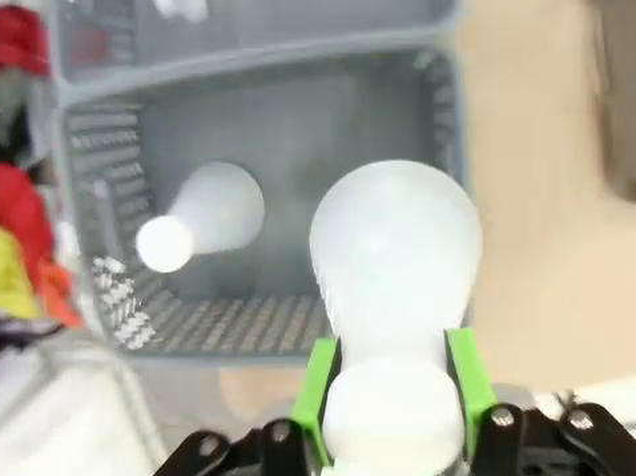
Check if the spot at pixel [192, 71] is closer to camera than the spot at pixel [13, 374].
Yes

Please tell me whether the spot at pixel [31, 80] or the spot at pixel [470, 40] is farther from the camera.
The spot at pixel [31, 80]

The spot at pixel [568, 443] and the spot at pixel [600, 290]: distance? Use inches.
16.4 inches

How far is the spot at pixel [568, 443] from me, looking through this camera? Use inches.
3.4 inches

